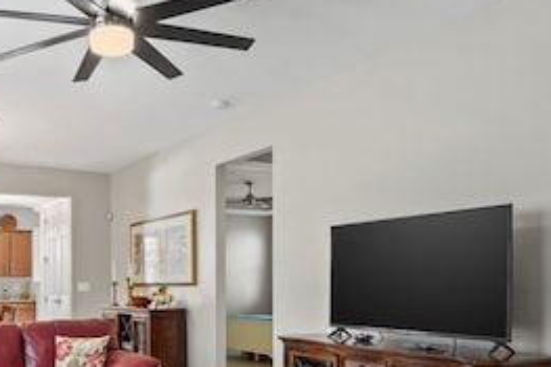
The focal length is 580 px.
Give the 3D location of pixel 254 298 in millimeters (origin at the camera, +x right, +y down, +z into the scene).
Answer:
(-363, 1883, 9481)

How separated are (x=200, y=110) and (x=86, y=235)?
301 centimetres

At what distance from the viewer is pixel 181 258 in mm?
6170

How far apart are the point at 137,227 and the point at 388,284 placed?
402 cm

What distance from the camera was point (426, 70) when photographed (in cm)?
412

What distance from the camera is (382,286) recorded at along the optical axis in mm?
3770

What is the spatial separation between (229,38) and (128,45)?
540 millimetres

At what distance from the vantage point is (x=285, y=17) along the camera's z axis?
3734mm

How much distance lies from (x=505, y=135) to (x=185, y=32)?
1.89 meters

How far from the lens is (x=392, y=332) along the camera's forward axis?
3.70m

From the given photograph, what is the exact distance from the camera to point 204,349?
578cm

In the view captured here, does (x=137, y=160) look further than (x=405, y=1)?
Yes

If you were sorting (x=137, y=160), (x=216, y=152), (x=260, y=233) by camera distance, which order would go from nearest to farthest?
1. (x=216, y=152)
2. (x=137, y=160)
3. (x=260, y=233)

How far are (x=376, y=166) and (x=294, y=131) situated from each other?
3.06 feet

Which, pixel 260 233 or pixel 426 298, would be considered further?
pixel 260 233

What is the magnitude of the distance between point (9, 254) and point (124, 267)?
2957 mm

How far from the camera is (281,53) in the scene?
4.25 meters

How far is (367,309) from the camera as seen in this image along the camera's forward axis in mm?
3839

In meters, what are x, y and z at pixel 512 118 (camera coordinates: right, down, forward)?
(1.23, -0.31, 3.69)

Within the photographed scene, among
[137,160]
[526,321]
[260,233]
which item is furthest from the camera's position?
[260,233]

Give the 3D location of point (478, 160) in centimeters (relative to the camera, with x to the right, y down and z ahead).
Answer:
(111, -9, 379)

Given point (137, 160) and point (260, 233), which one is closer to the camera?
point (137, 160)

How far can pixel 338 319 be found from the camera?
4007mm
